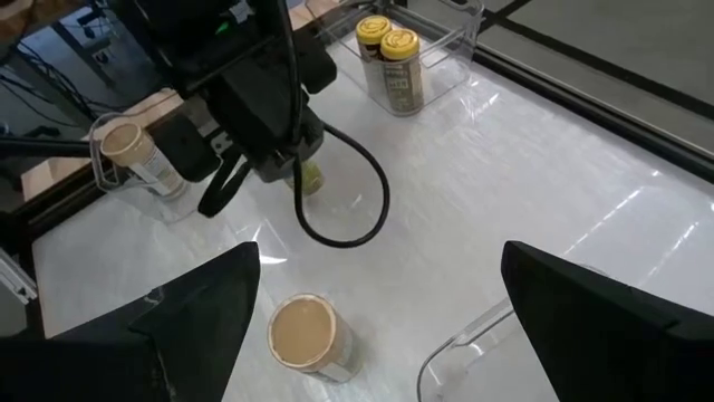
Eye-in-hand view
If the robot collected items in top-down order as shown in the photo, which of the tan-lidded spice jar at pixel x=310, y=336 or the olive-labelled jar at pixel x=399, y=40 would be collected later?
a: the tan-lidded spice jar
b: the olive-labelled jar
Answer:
a: the tan-lidded spice jar
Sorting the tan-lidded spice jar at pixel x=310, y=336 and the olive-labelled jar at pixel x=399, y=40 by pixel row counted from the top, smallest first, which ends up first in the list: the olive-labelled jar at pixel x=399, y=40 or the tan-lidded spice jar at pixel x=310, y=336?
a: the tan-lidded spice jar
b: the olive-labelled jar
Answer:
b: the olive-labelled jar
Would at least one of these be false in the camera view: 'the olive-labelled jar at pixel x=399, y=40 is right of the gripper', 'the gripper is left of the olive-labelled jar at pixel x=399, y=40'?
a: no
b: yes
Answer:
a: no
